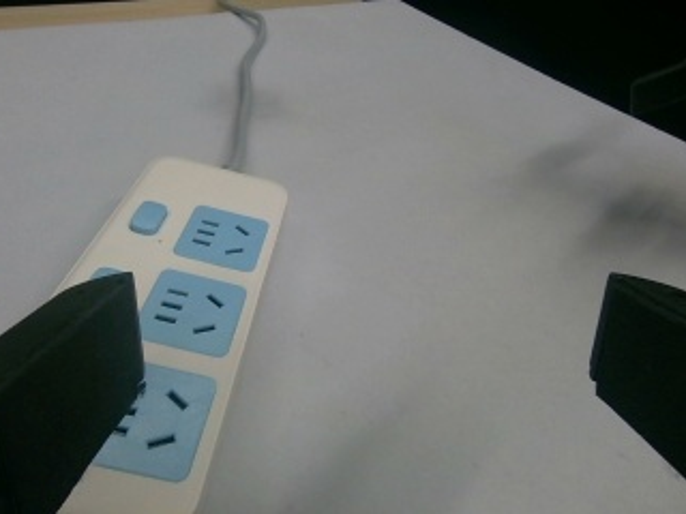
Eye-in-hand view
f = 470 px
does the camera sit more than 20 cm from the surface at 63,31 yes
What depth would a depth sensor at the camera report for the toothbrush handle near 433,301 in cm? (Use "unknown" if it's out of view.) unknown
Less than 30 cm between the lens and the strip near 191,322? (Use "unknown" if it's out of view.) yes
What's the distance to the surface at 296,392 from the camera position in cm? 19.2
